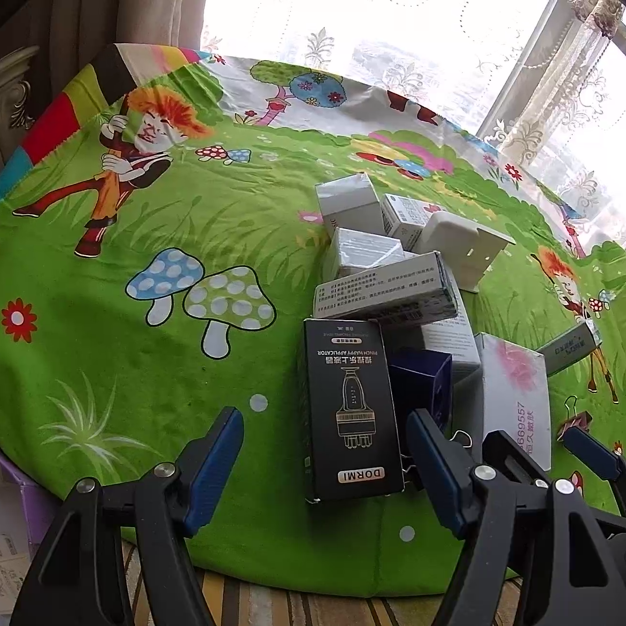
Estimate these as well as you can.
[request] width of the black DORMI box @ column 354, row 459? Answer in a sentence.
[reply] To grasp the black DORMI box @ column 354, row 459, the gripper must open about 40 mm.
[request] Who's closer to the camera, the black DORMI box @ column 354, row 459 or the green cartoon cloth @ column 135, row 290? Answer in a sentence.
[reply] Looking at the black DORMI box @ column 354, row 459 and the green cartoon cloth @ column 135, row 290, the camera sits closer to the black DORMI box.
